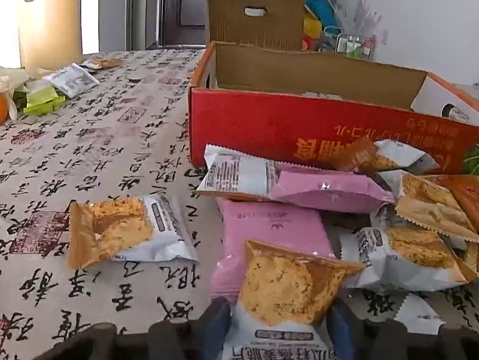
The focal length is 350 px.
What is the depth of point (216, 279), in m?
0.17
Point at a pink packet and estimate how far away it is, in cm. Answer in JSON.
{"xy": [307, 187], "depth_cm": 20.8}
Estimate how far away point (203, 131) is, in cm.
26.1
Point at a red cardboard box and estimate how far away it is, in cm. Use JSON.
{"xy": [284, 106], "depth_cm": 25.2}
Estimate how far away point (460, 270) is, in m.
0.17
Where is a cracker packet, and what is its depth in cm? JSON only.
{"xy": [276, 338], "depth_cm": 12.7}
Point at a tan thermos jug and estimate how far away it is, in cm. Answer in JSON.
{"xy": [48, 10], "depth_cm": 43.5}
